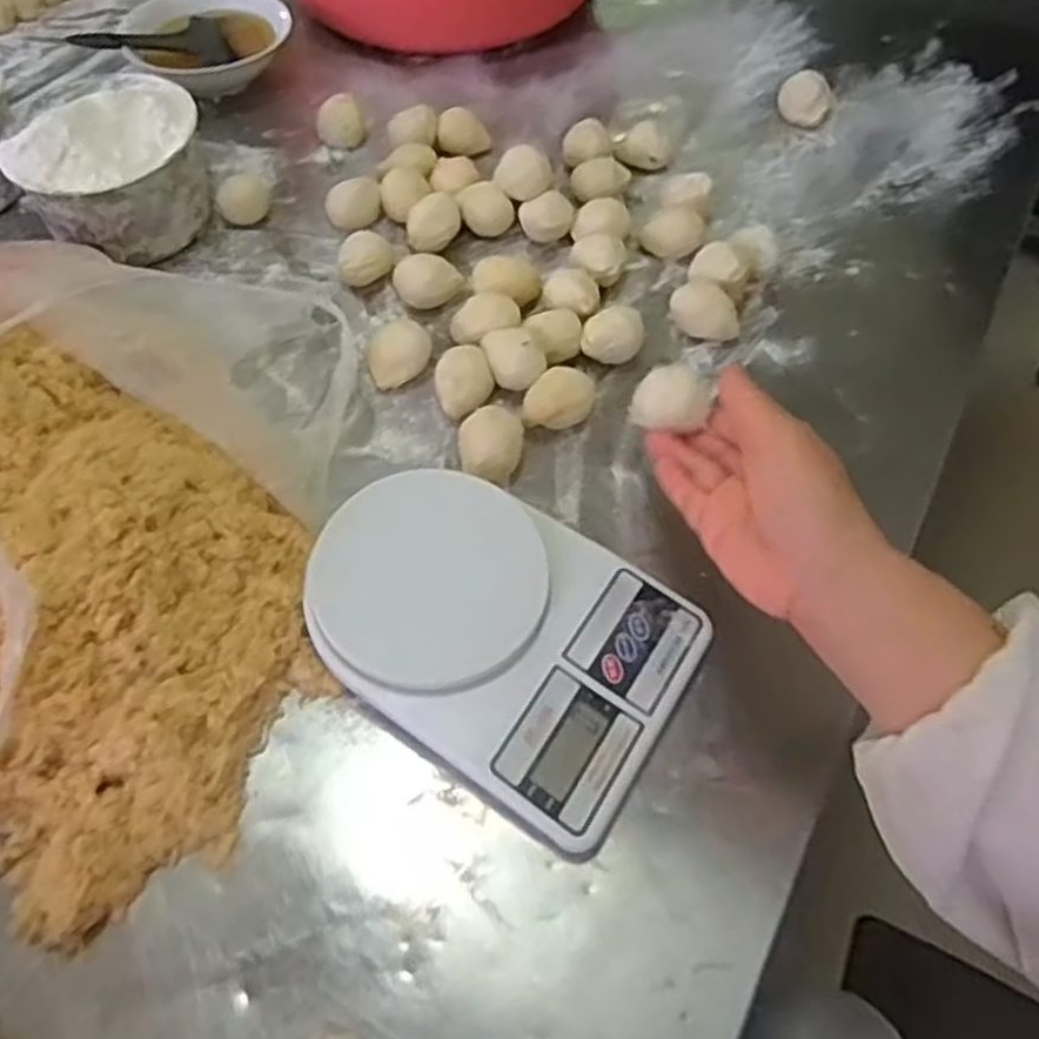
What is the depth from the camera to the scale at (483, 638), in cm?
48.2
